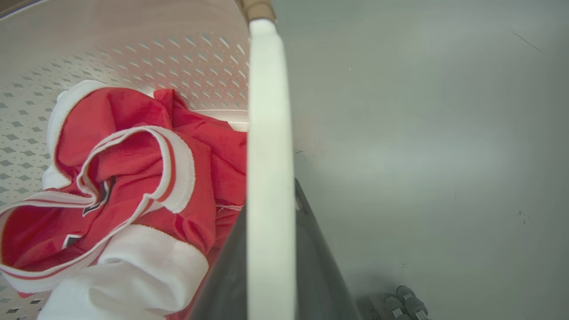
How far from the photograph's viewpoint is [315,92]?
0.320 m

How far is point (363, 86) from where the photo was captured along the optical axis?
1.020 ft

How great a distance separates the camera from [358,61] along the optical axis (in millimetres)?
311

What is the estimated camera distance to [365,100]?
311mm
